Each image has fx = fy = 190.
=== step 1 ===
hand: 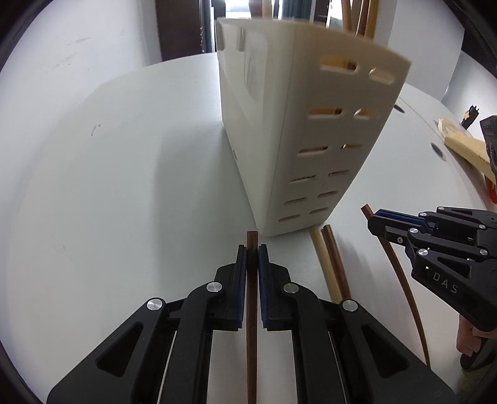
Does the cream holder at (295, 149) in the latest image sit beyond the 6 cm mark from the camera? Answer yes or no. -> Yes
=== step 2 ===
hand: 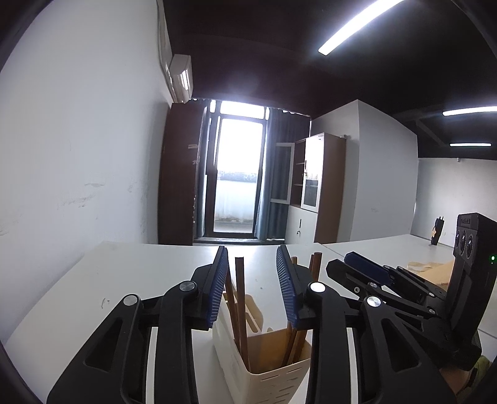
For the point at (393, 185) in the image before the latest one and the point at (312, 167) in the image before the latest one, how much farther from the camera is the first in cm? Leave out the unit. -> 10.2
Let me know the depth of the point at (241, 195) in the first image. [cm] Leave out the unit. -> 19.7
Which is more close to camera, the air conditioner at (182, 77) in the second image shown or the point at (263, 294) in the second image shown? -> point at (263, 294) in the second image shown
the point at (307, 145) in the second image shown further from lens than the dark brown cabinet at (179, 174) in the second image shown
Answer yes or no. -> Yes
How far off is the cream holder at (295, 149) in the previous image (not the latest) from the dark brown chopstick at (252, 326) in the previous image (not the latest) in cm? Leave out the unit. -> 11.8
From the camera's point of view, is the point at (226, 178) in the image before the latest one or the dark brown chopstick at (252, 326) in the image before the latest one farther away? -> point at (226, 178) in the image before the latest one
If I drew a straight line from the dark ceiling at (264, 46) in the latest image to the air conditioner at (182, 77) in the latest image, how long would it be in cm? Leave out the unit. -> 100.2
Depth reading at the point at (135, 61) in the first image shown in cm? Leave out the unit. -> 80.0
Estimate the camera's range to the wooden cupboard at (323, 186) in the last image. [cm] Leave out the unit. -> 213.3
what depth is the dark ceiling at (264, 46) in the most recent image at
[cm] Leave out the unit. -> 162.0
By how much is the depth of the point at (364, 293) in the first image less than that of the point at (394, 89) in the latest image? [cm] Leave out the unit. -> 158.2
